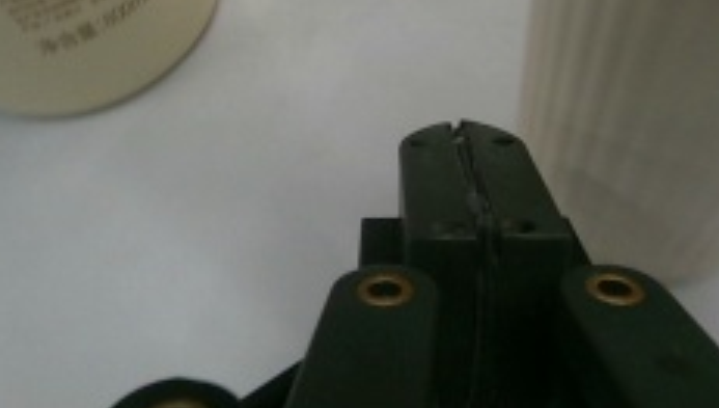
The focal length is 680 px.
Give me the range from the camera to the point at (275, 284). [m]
Approximately 0.151 meters
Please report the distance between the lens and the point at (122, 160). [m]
Approximately 0.171 meters
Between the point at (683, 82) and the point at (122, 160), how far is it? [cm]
Approximately 13.2 centimeters
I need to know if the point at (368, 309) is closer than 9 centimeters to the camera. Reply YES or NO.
YES
